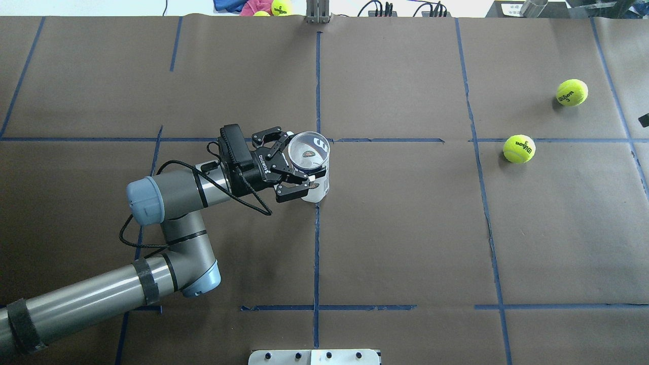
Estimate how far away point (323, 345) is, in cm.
73.1
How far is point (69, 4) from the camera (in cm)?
118.8
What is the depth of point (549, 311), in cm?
76.1
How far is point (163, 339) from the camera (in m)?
0.73
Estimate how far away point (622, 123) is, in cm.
92.3
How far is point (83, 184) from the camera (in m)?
0.85
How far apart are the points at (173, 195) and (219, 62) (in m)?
0.55
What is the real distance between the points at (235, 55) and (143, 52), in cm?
25.6
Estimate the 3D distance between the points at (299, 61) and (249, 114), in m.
0.21
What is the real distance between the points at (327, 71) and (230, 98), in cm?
27.2
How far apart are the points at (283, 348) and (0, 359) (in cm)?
43.8
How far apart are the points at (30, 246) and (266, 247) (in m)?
0.53
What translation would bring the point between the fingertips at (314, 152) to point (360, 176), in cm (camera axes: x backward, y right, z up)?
-18.2, 10.5, -4.3
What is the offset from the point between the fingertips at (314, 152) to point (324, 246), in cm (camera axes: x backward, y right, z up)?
-11.8, 1.9, -20.1
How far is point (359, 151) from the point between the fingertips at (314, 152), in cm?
23.6
